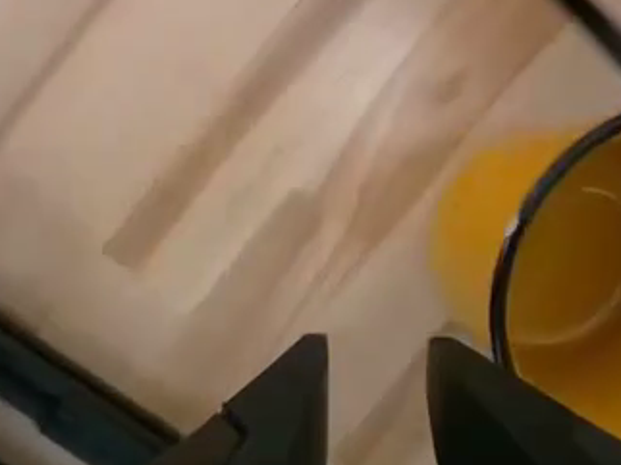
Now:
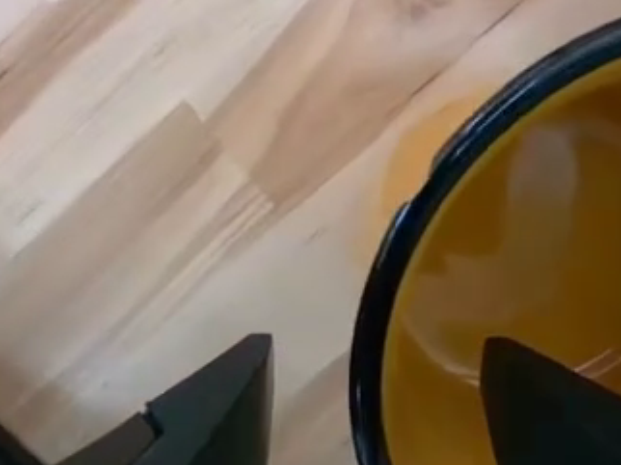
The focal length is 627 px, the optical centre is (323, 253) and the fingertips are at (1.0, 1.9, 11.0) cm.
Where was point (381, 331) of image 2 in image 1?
[503, 316]
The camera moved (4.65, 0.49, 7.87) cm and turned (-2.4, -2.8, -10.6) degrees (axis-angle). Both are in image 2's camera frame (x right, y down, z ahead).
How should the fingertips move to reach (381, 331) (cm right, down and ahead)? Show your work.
Match in image 1: (503, 316)
Lens distortion: small
With the camera's turn undone = (503, 316) rotated by (2.4, 2.8, 10.6) degrees = (523, 326)
Parallax in x = 523 - 381 = 142 px
Pixels from centre = 523 - 323 = 200 px
Depth = (focal length * move right - pixels from centre * move ahead) / parallax = (627 * 4.65 - 200 * 7.87) / 142 = (2915.55 - 1574) / 142 = 1341.55 / 142 = 9.4 cm
Right of the camera = (x - centre x) * depth / focal length = (381 - 323) * 9.4 / 627 = 0.9 cm
Down from the camera = (y - centre y) * depth / focal length = (331 - 253) * 9.4 / 627 = 1.2 cm
From the fingertips = (right, down, depth) - fingertips = (0.9, 1.2, 9.4) - (1.0, 1.9, 11.0) = (-0.1, -0.7, -1.6) cm
Between the fingers? maybe
